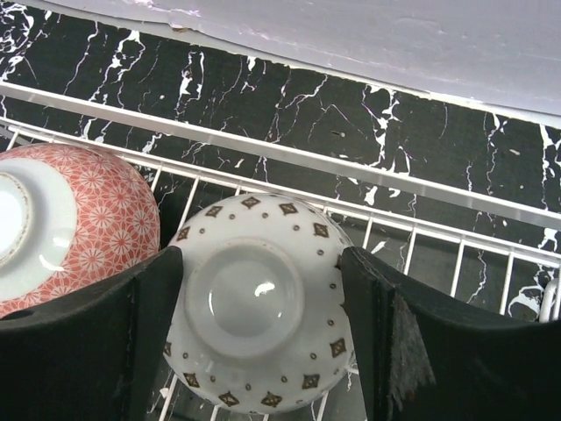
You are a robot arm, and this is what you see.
Between the spot at x=130, y=233 and the spot at x=322, y=393, the more distant from the lens is the spot at x=130, y=233.
Along the camera's viewing axis, the spot at x=490, y=295 is 9.0 inches out.
The spot at x=414, y=393 is at a depth of 3.1 inches.
When the spot at x=162, y=29 and the spot at x=356, y=327 are compared by camera distance, the farther is the spot at x=162, y=29.
From where the picture was taken, the spot at x=524, y=61 is about 9.0 inches away.
Measured in 3D, the distance from the spot at x=162, y=29 to the spot at x=414, y=393 is 12.6 inches.
The spot at x=322, y=393 and the spot at x=490, y=295 sit about 5.8 inches from each other.
The spot at x=524, y=61 and the spot at x=356, y=327 are 8.8 inches apart.
